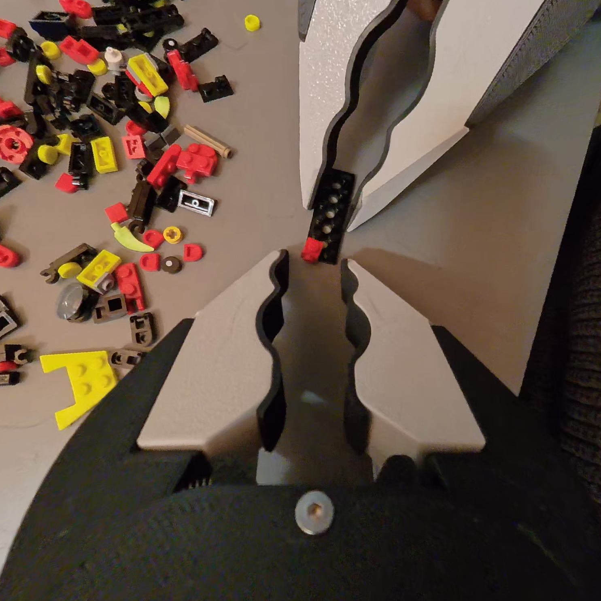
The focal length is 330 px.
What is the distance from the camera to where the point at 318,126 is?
12.7 centimetres

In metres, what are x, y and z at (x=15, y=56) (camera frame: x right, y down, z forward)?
(-0.135, -0.116, 0.161)

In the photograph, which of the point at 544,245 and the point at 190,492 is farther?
the point at 544,245

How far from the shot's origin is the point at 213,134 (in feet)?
0.54

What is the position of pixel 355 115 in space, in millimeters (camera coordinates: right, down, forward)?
(30, -99, 171)

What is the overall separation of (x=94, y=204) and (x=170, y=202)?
0.110ft

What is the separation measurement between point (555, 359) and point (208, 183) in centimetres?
18.6

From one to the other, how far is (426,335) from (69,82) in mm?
200

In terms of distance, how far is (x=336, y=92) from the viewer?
118 mm

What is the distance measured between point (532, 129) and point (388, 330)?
17.1cm

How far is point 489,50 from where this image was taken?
9.7 cm

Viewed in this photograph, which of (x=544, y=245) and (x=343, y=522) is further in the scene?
(x=544, y=245)

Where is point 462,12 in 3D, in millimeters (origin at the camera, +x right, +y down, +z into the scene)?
(50, -88, 95)

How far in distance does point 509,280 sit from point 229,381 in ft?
0.49

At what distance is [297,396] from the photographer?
5.73 inches

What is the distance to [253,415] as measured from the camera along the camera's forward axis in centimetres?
7.0

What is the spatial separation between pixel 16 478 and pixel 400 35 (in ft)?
0.93

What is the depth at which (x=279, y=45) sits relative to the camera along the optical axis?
0.17m

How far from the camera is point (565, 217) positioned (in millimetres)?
166

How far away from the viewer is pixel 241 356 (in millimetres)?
85
